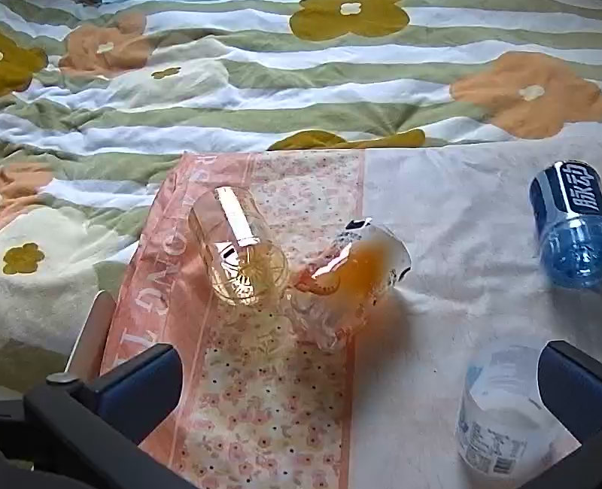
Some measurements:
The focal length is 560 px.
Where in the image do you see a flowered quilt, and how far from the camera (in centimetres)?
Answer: x=295, y=75, 103.2 cm
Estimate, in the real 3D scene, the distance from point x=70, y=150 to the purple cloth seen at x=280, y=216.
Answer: No purple cloth in view, so I can't say.
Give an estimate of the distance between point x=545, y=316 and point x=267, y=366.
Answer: I'd say 20.7 cm.
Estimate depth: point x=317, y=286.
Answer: Somewhere near 36.1 cm.
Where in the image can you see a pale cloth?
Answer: x=447, y=301
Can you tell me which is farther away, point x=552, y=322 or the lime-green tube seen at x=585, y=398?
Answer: I can't find the lime-green tube in this picture.
